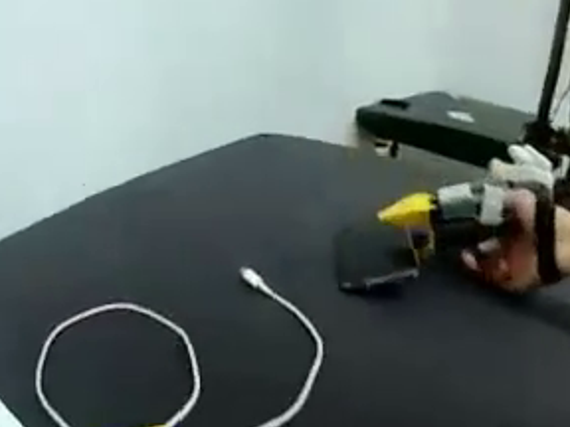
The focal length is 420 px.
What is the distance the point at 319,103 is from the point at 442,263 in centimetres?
72.3

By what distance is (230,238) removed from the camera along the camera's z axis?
18.51 inches

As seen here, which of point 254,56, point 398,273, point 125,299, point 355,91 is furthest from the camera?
point 355,91

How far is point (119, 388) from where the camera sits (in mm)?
263

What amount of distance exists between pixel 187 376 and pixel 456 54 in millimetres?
2188

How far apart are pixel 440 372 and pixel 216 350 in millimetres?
172

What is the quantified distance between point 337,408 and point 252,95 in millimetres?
693

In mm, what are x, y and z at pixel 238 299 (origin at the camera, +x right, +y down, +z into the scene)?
(-43, 75, 367)

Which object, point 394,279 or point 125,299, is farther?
point 394,279

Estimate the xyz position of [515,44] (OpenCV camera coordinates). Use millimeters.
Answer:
(1166, -943, 1856)

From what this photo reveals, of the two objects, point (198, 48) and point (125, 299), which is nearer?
point (125, 299)

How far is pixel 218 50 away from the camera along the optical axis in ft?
2.327

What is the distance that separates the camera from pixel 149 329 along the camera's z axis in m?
0.323

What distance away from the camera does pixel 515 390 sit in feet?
0.862

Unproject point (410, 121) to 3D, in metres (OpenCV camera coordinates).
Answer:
(0.398, -0.305, 1.298)

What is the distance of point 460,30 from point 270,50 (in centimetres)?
158.4

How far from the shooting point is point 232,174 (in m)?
0.662

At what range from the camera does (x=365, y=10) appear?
1094 mm

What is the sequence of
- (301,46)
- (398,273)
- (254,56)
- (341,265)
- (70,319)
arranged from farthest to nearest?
(301,46), (254,56), (341,265), (398,273), (70,319)

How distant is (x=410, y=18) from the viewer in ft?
4.492

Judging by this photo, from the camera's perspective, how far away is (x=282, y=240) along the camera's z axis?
473 millimetres

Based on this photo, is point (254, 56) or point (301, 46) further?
point (301, 46)

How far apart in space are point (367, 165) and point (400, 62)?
84.9cm
